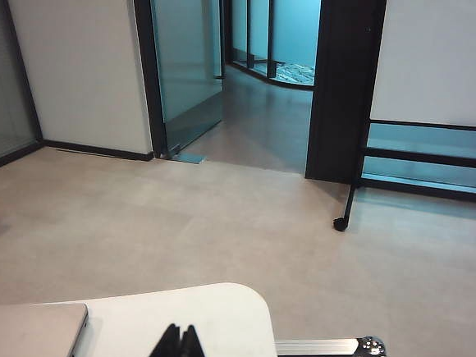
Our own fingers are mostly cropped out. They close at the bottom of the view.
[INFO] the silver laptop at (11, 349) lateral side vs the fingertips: left
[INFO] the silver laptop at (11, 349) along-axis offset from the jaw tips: 0.159m
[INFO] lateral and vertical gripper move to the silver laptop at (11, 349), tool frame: 0.189m to the left / 0.227m down
